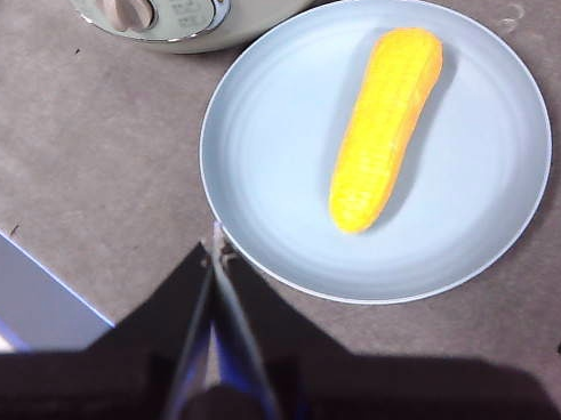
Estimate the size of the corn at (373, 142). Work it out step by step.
Actual size ≈ 12.8 cm
Opposite edges: (340, 227), (419, 29)
Apparent size = √((419 − 340)² + (227 − 29)²) = 213 px
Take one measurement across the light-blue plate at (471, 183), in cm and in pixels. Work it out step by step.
Actual size ≈ 19.8 cm
Opposite edges: (200, 150), (550, 150)
Apparent size = 550 − 200 = 350 px
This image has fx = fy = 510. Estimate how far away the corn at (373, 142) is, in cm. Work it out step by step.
Distance from the camera = focal length × actual size ÷ apparent size = 510 × 12.8 ÷ 213 = 30.6 cm
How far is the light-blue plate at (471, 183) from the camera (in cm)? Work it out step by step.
Distance from the camera = focal length × actual size ÷ apparent size = 510 × 19.8 ÷ 350 = 28.9 cm
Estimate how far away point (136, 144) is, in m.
0.382
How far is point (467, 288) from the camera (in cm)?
28.0
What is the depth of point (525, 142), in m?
0.291
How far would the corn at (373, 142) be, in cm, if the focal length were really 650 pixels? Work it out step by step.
Distance from the camera = focal length × actual size ÷ apparent size = 650 × 12.8 ÷ 213 = 39.1 cm
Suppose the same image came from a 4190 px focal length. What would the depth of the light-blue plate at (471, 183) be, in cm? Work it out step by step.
Distance from the camera = focal length × actual size ÷ apparent size = 4190 × 19.8 ÷ 350 = 237.0 cm
